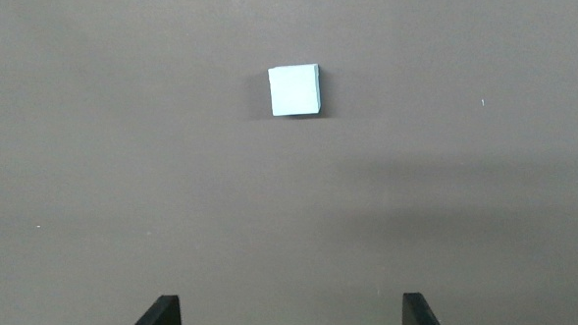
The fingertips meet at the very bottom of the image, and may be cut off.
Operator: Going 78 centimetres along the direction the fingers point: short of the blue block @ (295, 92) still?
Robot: Nope.
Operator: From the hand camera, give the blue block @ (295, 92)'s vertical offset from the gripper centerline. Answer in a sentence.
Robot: Jog 13.9 centimetres up.
